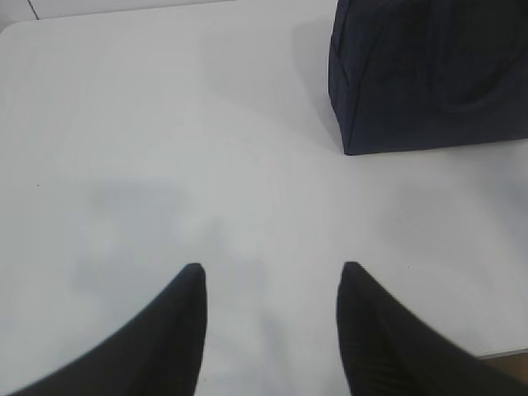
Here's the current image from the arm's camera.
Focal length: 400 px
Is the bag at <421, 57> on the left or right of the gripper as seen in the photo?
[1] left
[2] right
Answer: 2
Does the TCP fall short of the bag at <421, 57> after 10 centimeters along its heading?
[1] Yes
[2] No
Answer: 1
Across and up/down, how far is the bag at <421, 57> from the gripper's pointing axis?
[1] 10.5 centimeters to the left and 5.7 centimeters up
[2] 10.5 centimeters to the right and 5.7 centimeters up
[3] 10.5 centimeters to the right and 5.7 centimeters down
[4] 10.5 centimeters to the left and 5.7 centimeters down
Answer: 2
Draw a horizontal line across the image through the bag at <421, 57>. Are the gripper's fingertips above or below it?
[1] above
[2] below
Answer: 2
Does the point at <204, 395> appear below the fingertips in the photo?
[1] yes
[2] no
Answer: 1
